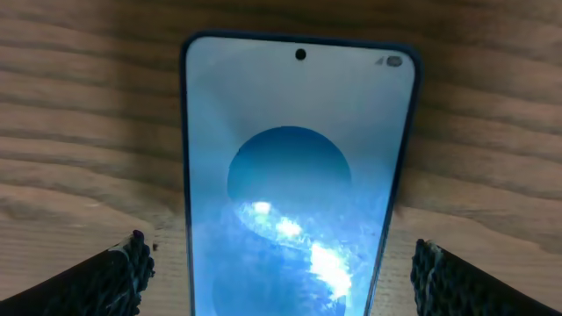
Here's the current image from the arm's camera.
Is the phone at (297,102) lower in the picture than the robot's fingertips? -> no
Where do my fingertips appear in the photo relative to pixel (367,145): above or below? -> below
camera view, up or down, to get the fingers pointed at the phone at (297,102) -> up
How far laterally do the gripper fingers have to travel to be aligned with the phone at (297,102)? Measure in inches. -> right by 0.2 inches
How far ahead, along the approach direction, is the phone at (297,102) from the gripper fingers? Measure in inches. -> 0.7 inches
